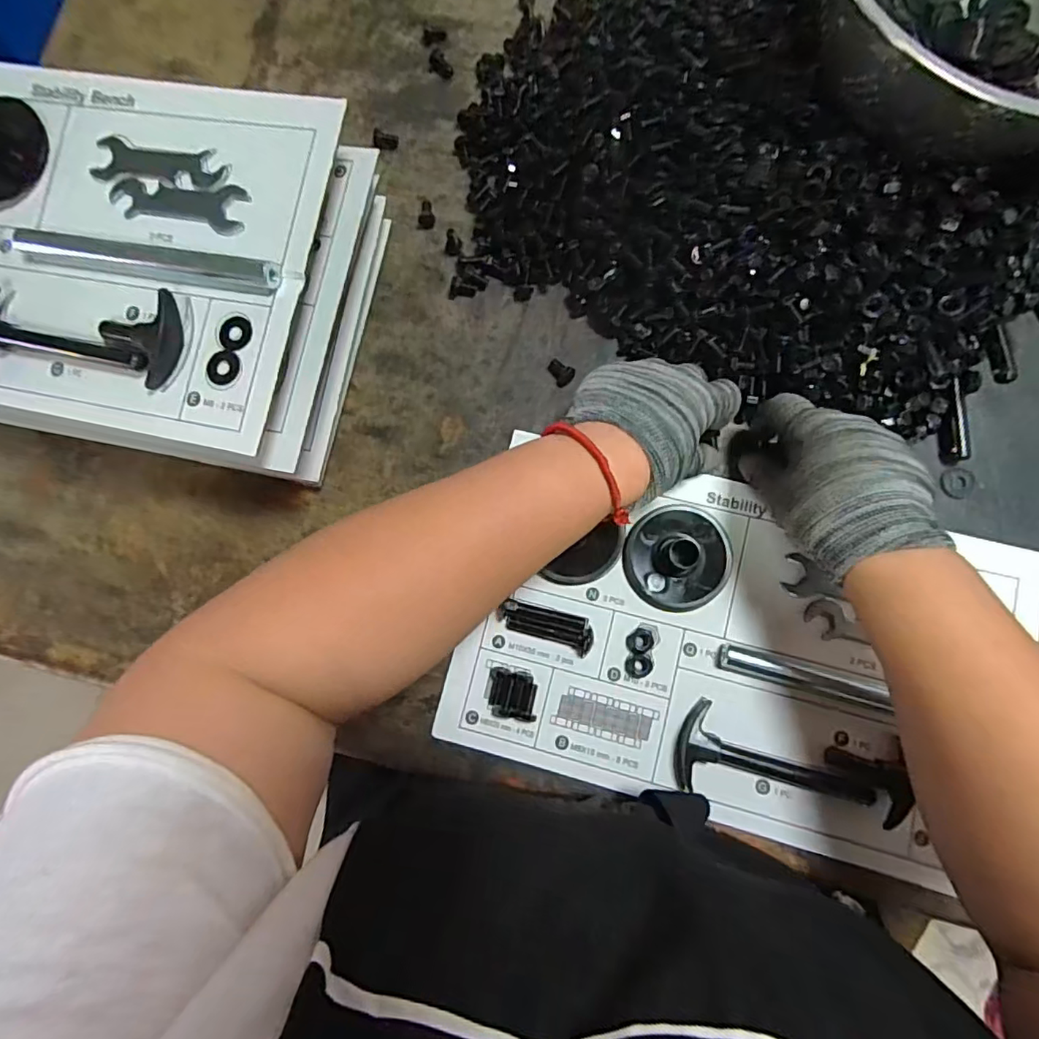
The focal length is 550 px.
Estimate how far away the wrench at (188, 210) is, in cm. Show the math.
Edges: (109, 192), (249, 201)
True span across the line of sight ≈ 8.9 cm
Span in the image = √((249 - 109)² + (201 - 192)²) = 140 px
Distance = focal length · true span / span in the image = 550 · 8.9 / 140 = 35.0 cm
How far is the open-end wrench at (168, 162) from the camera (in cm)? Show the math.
Edges: (102, 148), (227, 167)
True span across the line of sight ≈ 8.1 cm
Span in the image = √((227 - 102)² + (167 - 148)²) = 126 px
Distance = focal length · true span / span in the image = 550 · 8.1 / 126 = 35.4 cm
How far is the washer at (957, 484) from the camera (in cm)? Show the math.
Edges: (939, 482), (976, 482)
True span across the line of sight ≈ 2.6 cm
Span in the image = 976 - 939 = 37 px
Distance = focal length · true span / span in the image = 550 · 2.6 / 37 = 38.6 cm
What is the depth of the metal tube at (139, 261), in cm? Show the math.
Edges: (0, 241), (281, 278)
True span across the line of sight ≈ 17.6 cm
Span in the image = √((281 - 0)² + (278 - 241)²) = 283 px
Distance = focal length · true span / span in the image = 550 · 17.6 / 283 = 34.2 cm
